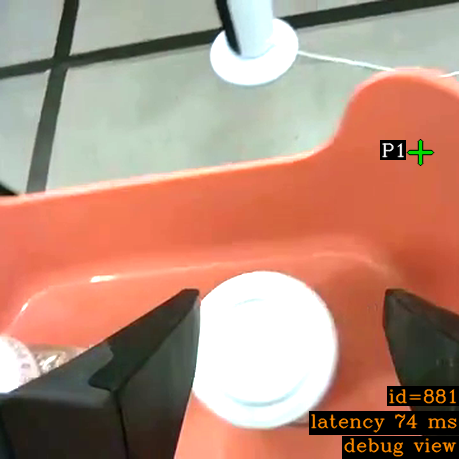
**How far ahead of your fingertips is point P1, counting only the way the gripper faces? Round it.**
Approx. 6 centimetres

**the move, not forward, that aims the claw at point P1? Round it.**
Right: 5 centimetres and up: 3 centimetres

